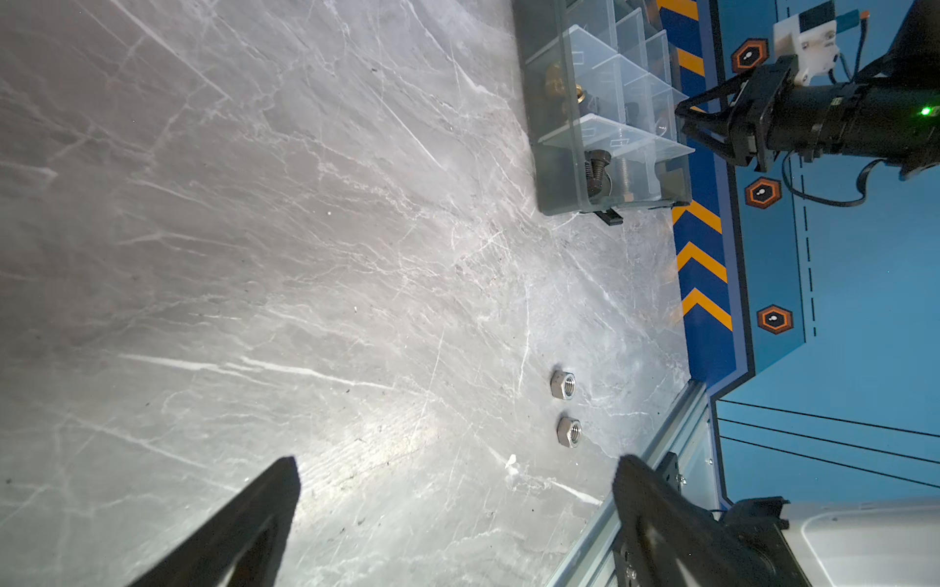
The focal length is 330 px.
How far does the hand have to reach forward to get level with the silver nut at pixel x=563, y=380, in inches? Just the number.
7.0

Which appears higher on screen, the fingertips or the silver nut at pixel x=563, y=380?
the silver nut at pixel x=563, y=380

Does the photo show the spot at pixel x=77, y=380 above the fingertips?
yes

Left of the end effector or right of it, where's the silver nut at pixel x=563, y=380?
right

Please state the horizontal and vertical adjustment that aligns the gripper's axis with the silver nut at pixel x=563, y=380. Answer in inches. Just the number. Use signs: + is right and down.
3.8, 4.9

